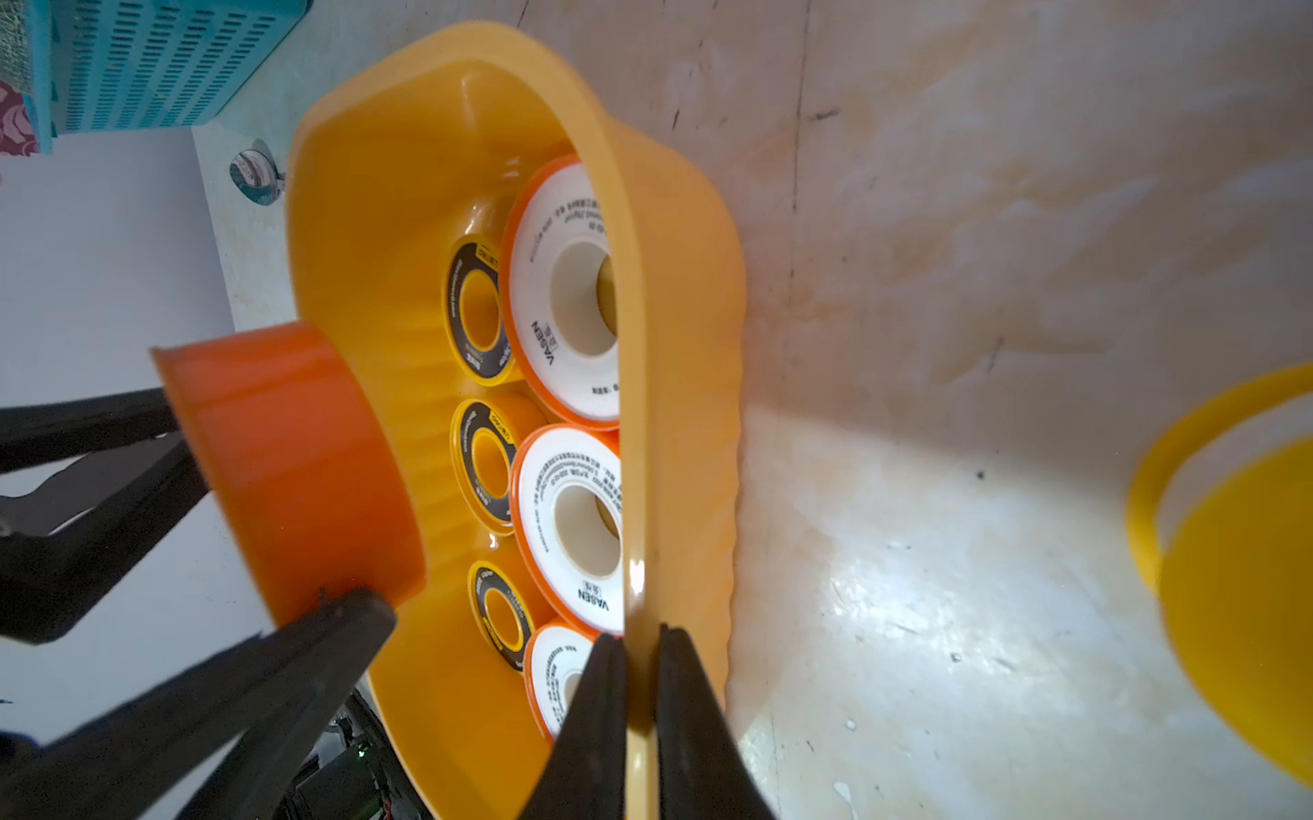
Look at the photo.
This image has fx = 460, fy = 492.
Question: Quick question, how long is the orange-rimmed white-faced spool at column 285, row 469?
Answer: Probably 0.055 meters.

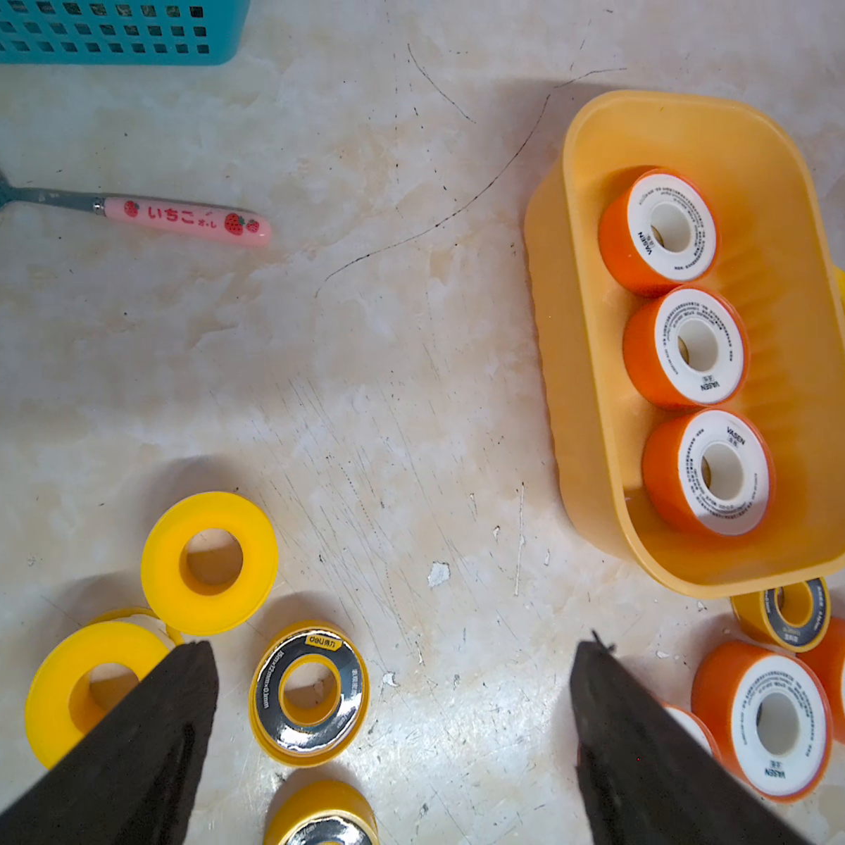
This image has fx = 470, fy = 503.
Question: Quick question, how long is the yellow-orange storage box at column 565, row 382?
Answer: Probably 0.242 meters.

